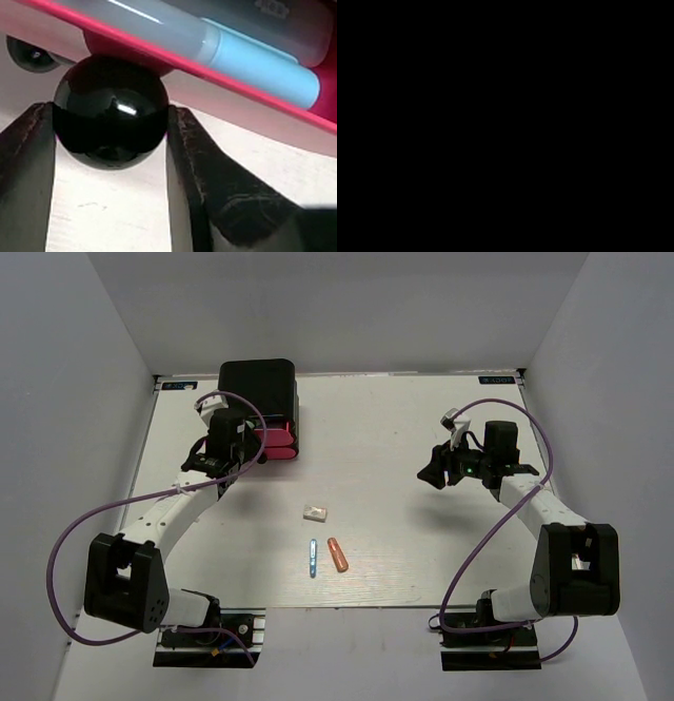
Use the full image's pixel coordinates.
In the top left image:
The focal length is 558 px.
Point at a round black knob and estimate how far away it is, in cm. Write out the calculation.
Position in the image: (109, 109)
Edge pixels: (102, 165), (118, 58)
Apparent size = sqrt((118 - 102)^2 + (165 - 58)^2) = 108 px
True size: about 2.8 cm
Distance = focal length * true size / apparent size = 558 * 2.8 / 108 = 14.5 cm
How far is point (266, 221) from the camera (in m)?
0.07
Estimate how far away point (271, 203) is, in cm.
8.2
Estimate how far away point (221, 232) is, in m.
0.07
